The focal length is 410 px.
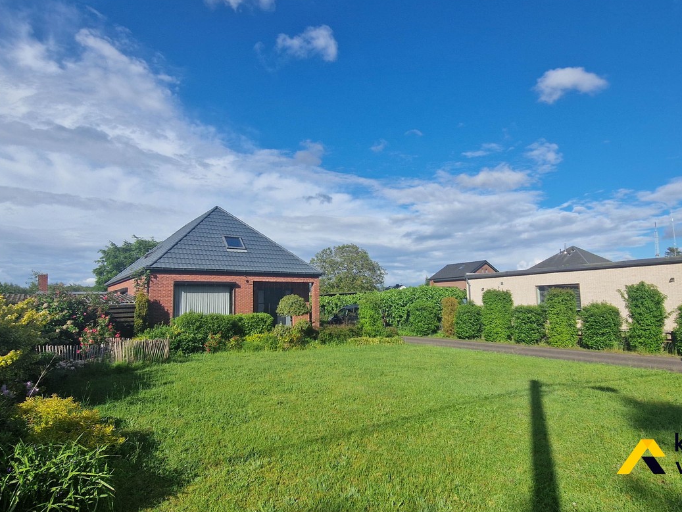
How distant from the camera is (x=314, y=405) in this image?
6.57m

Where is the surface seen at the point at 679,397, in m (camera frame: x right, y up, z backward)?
(5.59, -2.35, -6.67)

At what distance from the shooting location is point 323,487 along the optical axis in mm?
3778

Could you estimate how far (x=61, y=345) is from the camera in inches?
404

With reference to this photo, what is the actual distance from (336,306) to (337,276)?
2317cm

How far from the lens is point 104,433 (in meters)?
4.38

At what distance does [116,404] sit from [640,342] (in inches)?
558

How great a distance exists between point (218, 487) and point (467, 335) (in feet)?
49.2

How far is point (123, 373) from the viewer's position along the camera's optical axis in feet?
31.3

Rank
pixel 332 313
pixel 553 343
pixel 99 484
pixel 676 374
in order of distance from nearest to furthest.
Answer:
pixel 99 484
pixel 676 374
pixel 553 343
pixel 332 313

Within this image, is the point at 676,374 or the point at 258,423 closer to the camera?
the point at 258,423

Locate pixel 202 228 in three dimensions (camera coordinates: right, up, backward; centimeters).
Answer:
(-688, 132, -2043)

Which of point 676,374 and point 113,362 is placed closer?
point 676,374

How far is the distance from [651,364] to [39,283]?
97.9ft

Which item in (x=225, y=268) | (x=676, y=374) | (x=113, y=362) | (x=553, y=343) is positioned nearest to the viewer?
(x=676, y=374)

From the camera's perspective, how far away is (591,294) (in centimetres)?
1580

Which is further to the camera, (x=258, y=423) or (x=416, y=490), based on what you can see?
(x=258, y=423)

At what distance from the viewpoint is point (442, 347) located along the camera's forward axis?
14.6 metres

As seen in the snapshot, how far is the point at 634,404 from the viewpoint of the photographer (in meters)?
6.35

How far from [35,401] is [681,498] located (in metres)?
6.86

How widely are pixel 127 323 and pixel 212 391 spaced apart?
9276mm

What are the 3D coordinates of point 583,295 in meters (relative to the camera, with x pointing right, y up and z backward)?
(9.63, -1.58, -16.14)

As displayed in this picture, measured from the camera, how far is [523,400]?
6698 mm
